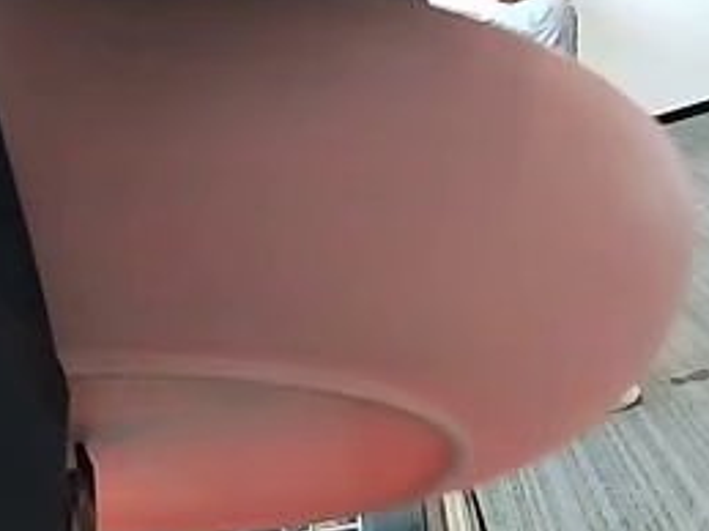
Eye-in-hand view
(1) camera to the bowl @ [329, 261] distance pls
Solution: 8.8 centimeters from the camera.
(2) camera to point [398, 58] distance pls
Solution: 8.9 centimeters from the camera.
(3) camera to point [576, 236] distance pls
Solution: 10.2 centimeters from the camera.
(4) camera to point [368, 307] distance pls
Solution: 9.1 centimeters from the camera.
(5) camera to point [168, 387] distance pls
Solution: 8.5 centimeters from the camera.
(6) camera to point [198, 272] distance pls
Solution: 8.1 centimeters from the camera.
